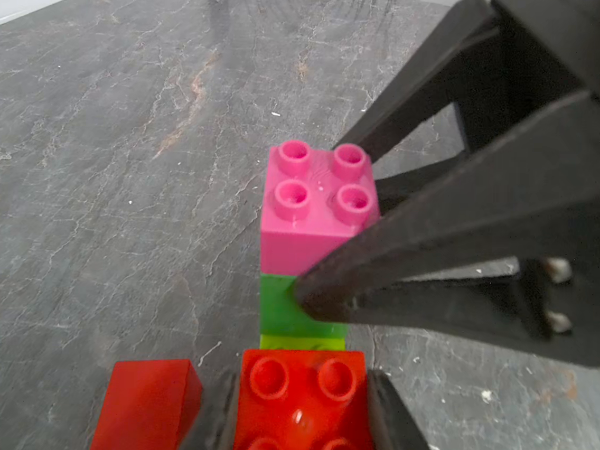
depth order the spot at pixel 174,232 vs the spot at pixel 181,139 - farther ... The spot at pixel 181,139
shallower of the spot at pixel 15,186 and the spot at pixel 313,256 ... The spot at pixel 313,256
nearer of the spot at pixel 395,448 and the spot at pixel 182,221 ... The spot at pixel 395,448
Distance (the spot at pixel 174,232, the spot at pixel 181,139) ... 3.7 inches
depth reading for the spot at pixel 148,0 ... 18.8 inches
